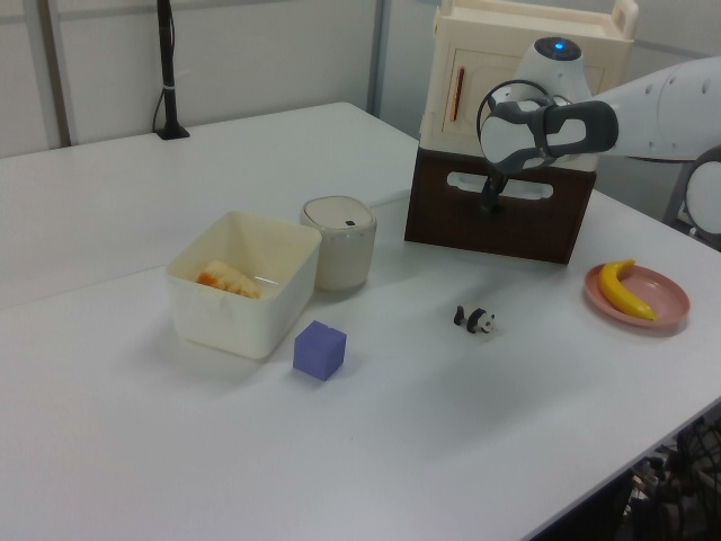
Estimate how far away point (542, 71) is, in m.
0.986
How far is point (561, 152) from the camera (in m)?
0.864
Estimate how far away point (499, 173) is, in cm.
118.0
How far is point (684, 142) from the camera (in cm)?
73.6
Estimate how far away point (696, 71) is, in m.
0.716
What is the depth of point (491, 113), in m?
0.975
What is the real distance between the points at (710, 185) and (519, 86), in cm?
45.5
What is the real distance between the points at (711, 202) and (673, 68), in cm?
20.9
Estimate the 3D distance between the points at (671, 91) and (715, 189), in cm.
16.3
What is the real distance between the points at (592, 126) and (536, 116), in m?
0.097
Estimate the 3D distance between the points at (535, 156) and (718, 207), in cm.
31.6
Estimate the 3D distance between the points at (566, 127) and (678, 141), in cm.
14.2
